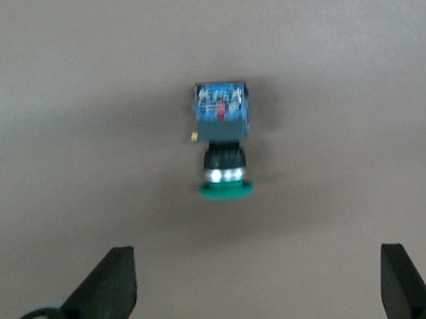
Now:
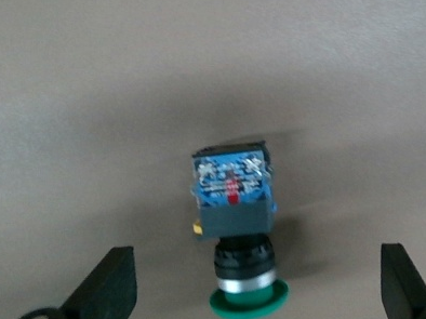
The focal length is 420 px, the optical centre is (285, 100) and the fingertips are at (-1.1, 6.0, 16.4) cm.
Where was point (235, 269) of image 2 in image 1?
[217, 162]
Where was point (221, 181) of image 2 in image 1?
[213, 103]
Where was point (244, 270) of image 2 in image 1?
[224, 164]
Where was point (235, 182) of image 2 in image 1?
[223, 104]
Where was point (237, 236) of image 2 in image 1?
[221, 140]
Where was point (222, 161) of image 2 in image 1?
[216, 90]
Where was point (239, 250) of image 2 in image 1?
[221, 149]
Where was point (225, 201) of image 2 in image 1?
[215, 117]
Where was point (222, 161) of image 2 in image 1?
[216, 90]
